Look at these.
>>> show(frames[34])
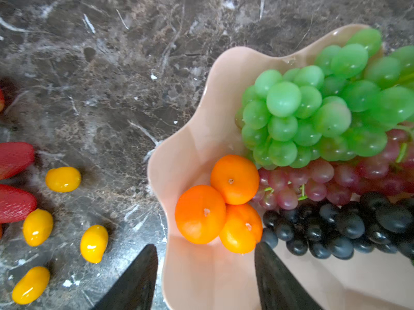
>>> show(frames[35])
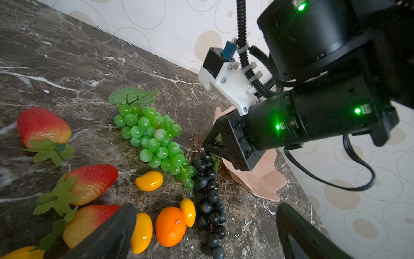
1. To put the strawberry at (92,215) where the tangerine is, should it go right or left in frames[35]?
right
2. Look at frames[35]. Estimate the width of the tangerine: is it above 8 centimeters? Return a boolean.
false
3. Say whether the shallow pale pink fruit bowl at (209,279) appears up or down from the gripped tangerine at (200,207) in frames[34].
down
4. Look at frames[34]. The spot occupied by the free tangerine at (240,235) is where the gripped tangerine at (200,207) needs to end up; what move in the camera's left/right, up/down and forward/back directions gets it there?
3.4 centimeters to the right, 2.7 centimeters down, 1.6 centimeters forward
